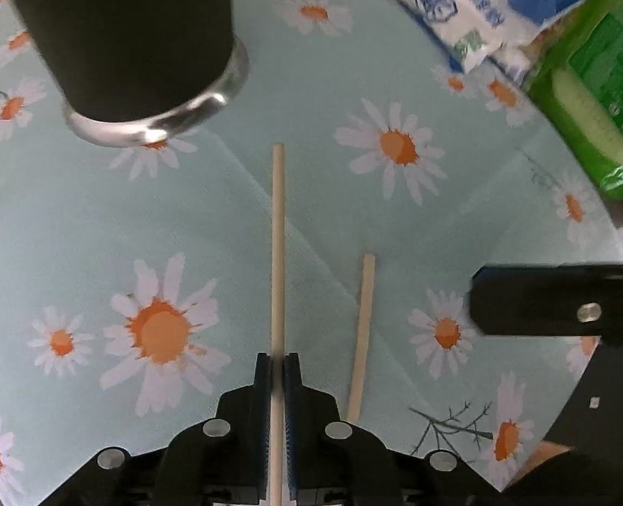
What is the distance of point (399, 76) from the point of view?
202 millimetres

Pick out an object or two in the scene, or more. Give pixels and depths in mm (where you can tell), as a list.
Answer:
- black holder cup (124, 14): 90 mm
- green packet (605, 78)
- daisy cloth (387, 210): 168 mm
- wooden chopstick (278, 253): 144 mm

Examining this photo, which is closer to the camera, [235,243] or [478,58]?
[235,243]

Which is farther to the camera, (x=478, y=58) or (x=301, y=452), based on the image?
(x=478, y=58)

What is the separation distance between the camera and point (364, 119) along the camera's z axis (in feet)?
0.603

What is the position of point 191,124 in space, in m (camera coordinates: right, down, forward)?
(-0.062, -0.070, 0.164)

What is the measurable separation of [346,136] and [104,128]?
0.132 meters

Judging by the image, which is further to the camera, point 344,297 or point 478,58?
point 478,58

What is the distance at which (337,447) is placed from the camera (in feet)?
0.230

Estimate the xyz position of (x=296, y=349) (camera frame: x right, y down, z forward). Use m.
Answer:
(-0.006, 0.041, 0.141)

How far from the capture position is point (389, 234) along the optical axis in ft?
0.540

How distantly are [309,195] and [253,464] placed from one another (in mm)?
125

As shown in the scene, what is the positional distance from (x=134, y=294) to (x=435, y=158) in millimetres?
177

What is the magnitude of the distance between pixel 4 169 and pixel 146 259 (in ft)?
0.416

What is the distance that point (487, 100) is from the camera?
21.4 cm

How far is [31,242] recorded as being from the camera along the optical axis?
13.2 centimetres

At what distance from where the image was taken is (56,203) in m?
0.140

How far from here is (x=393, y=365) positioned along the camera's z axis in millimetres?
146
